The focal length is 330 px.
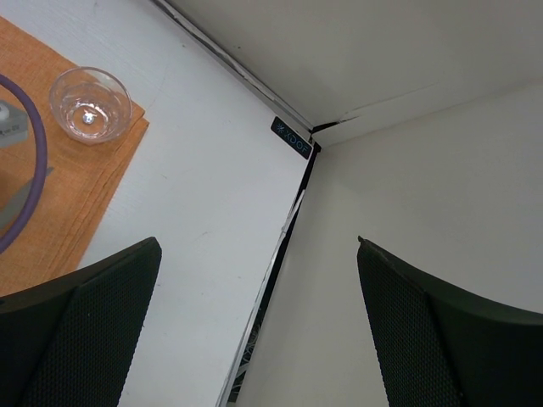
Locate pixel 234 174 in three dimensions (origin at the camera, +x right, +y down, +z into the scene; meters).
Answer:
(-0.066, -0.061, 0.592)

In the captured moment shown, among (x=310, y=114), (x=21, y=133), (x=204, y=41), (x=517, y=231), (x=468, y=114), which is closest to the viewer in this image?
(x=21, y=133)

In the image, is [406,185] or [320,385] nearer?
[320,385]

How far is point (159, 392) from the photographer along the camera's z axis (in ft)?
1.582

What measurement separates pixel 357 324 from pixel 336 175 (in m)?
0.311

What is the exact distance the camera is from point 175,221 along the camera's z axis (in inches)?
20.42

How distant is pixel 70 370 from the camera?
8.4cm

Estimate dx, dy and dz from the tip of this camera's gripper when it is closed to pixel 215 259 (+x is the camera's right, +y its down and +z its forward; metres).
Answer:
(-0.087, 0.069, 0.407)

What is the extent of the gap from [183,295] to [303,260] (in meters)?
0.240

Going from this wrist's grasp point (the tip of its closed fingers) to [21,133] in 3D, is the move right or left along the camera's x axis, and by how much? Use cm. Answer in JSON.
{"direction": "left", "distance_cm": 20.5}

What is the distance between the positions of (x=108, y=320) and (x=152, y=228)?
16.29 inches

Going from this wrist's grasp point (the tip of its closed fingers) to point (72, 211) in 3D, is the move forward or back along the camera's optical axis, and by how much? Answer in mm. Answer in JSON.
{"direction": "forward", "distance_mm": 275}

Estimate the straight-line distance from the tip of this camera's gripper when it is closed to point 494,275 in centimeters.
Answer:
35.5

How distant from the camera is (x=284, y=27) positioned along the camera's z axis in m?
0.529

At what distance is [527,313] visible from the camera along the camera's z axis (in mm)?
70

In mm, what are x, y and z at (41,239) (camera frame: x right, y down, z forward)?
(-280, 38, 401)

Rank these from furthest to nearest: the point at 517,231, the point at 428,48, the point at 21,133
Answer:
the point at 428,48 → the point at 517,231 → the point at 21,133

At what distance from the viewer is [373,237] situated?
541 millimetres

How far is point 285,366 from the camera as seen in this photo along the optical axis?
0.559 metres

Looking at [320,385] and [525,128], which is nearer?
[525,128]

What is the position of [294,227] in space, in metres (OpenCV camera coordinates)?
(0.049, 0.041, 0.715)

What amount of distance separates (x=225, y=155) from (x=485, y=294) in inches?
16.98

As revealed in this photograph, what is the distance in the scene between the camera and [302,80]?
624mm

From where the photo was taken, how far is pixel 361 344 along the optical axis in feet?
1.542

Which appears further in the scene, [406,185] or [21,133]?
[406,185]

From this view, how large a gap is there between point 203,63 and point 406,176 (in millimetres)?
395

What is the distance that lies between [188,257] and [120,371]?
1.393 feet
